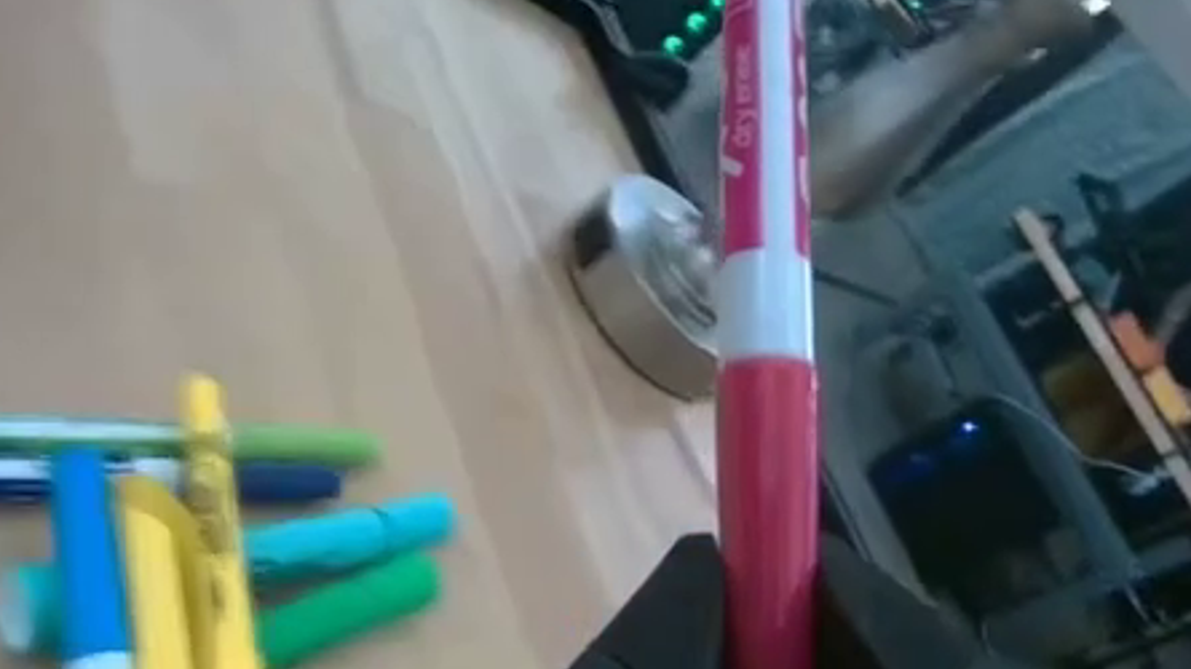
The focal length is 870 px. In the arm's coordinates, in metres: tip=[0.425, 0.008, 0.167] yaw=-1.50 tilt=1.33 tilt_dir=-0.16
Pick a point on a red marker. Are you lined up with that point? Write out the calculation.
Red marker: at (756, 311)
Spot straight below the gripper: below the picture
Gap right in the picture ≈ -0.023 m
Gap up in the picture ≈ 0.013 m
Picture right, in the arm's axes = (cos(yaw), sin(yaw)) = (cos(-1.50), sin(-1.50)) = (0.071, -0.997)
Picture up, in the arm's axes = (-sin(yaw), cos(yaw)) = (0.997, 0.071)
Move = gap right · picture right + gap up · picture up = -0.023 · (0.071, -0.997) + 0.013 · (0.997, 0.071) = (0.011, 0.024) m
New position = tip + move = (0.425, 0.008) + (0.011, 0.024) = (0.436, 0.032) m
Distance to move = √(0.011² + 0.024²) = 0.026 m
Lined up (within 0.02 m)? 0.026 ≥ 0.02, so no
